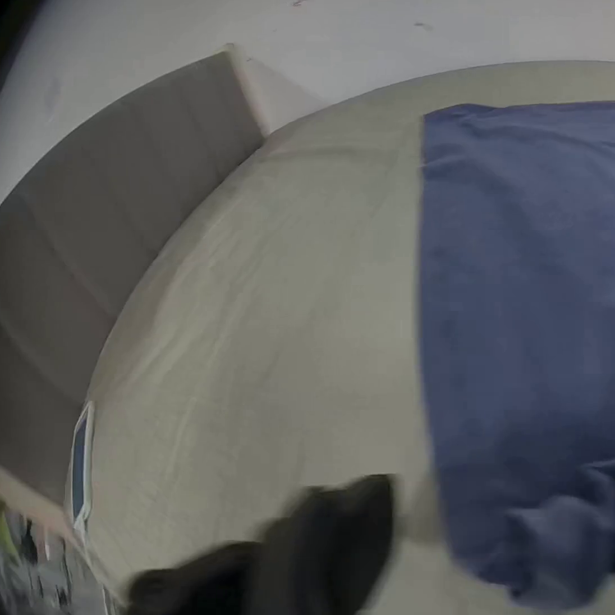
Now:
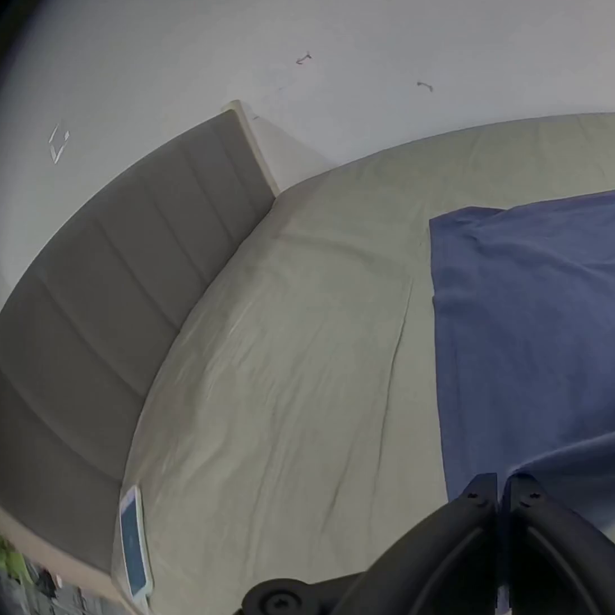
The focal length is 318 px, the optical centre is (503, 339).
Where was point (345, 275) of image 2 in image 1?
[329, 168]
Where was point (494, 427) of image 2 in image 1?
[484, 264]
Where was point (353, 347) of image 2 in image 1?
[326, 217]
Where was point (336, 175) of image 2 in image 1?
[329, 110]
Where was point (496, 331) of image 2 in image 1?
[490, 186]
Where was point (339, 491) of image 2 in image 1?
[280, 356]
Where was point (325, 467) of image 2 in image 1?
[271, 331]
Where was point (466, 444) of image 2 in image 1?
[446, 283]
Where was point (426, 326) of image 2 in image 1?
[410, 190]
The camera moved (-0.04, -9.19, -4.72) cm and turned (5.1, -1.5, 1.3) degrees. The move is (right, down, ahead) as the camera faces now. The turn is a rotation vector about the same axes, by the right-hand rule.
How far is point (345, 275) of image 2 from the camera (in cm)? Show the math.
Same point in image 1: (329, 168)
Lens distortion: too large to triangulate
Depth by eye ≈ 39.2 cm
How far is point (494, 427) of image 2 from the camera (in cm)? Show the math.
Same point in image 1: (484, 264)
Lens distortion: small
Corrected for the turn = (484, 264) rotated by (-5.1, 1.5, -1.3) degrees = (491, 294)
Shift in y = 294 - 427 = -133 px
Pixels from centre = 294 - 339 = -45 px
Depth = (focal length × move down - pixels from centre × move ahead) / shift = (318 × (-9.19) - (-45) × (-4.72)) / (-133) = (-2922.42 - 212.4) / (-133) = -3134.82 / (-133) = 23.6 cm
